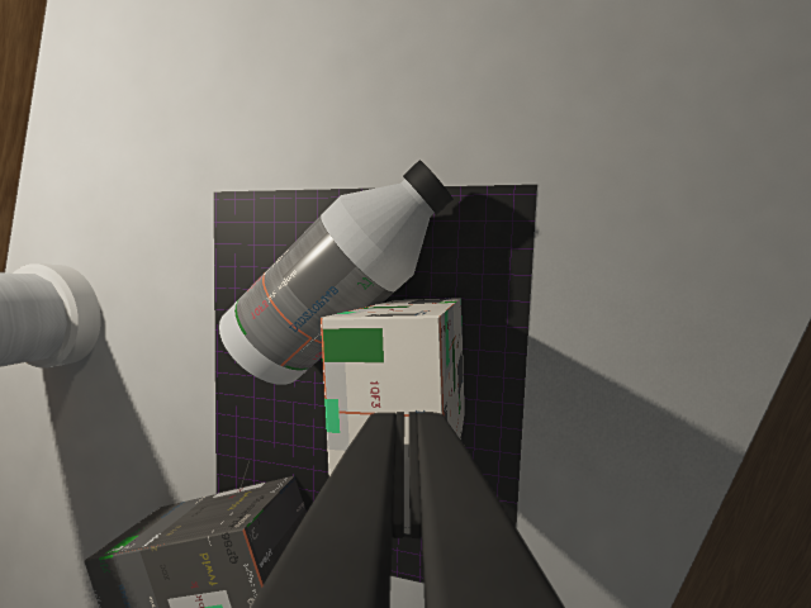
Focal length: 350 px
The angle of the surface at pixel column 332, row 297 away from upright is 61°.
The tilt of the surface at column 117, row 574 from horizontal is 0°.
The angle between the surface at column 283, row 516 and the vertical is 0°.
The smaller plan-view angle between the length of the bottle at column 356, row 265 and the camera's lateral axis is 41°.
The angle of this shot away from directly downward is 13°.
